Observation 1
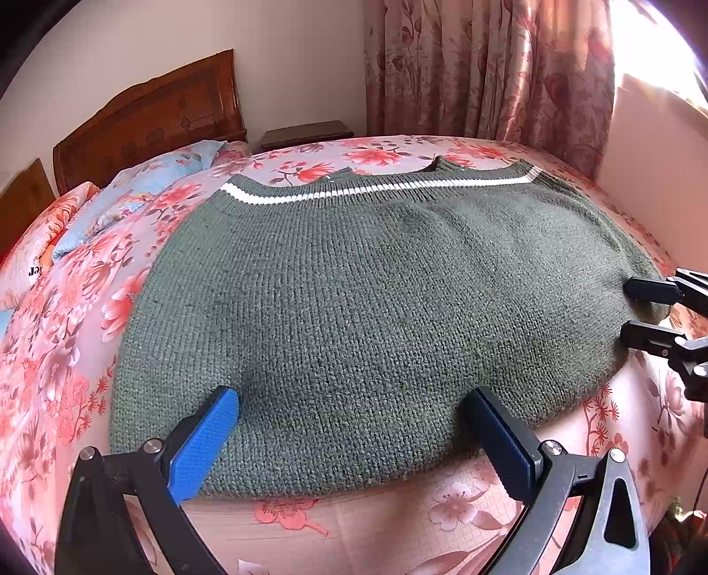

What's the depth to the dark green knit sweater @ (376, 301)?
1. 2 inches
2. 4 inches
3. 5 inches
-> 3
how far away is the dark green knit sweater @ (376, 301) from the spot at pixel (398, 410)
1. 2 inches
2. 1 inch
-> 1
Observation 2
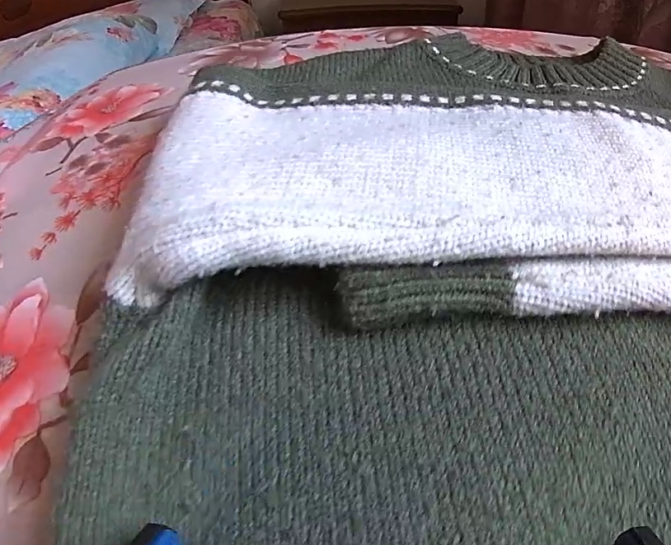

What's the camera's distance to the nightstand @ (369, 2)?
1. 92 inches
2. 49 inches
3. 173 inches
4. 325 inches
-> 2
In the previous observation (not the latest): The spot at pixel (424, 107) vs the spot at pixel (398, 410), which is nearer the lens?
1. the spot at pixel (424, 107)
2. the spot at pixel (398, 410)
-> 2
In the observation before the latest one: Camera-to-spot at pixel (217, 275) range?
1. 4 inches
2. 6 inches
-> 2
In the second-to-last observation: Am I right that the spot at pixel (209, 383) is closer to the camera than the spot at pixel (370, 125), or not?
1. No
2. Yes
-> 2
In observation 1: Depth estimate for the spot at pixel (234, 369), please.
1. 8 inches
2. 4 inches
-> 2
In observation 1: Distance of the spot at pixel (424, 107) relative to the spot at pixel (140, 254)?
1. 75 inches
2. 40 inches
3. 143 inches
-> 2
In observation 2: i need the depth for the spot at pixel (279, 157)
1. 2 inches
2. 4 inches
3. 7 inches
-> 3
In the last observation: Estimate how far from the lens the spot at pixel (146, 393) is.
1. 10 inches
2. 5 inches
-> 2
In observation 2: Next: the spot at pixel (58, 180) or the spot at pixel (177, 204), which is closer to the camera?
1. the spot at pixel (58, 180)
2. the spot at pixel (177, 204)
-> 2
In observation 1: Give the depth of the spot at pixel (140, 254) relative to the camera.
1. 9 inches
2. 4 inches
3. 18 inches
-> 1
